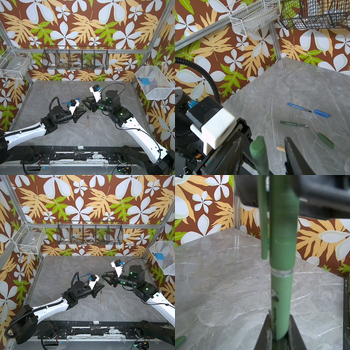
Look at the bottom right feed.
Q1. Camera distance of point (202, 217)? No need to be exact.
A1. About 62 cm.

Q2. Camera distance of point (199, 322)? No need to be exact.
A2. About 34 cm.

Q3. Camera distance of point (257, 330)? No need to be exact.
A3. About 34 cm.

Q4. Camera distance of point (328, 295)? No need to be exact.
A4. About 45 cm.

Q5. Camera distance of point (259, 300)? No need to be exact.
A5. About 41 cm.

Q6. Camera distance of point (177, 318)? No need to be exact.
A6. About 34 cm.

